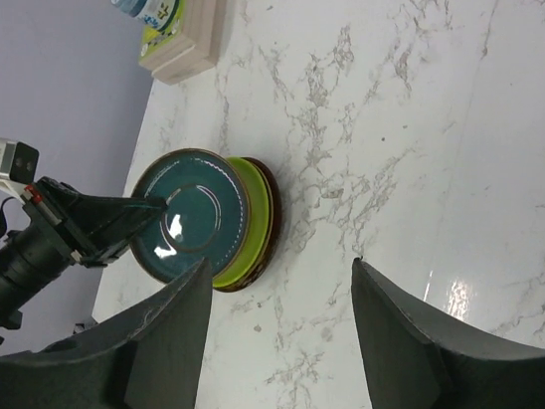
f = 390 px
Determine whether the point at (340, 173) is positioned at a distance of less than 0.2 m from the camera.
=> no
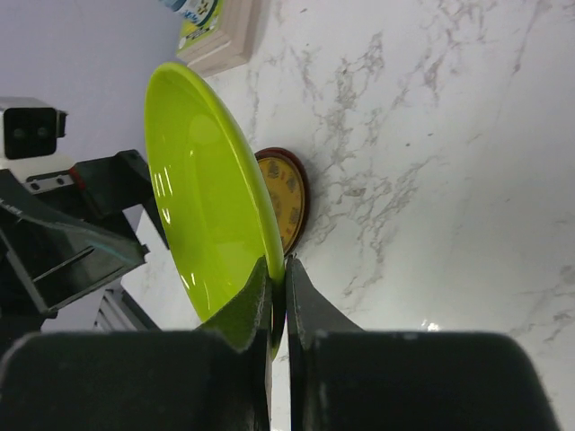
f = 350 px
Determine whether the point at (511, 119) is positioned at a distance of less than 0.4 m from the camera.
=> yes
